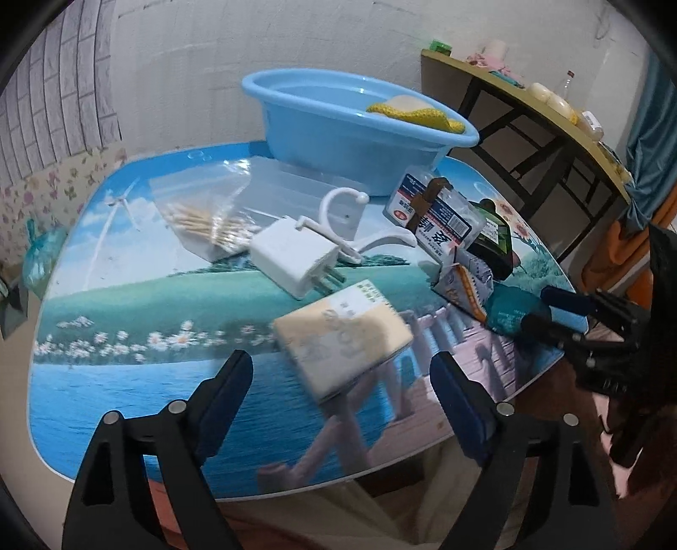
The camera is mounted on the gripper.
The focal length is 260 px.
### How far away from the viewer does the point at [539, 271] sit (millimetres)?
250 millimetres

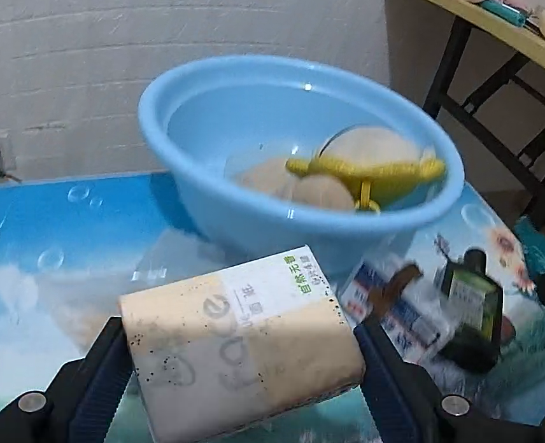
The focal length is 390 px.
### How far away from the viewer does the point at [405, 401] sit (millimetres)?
78 millimetres

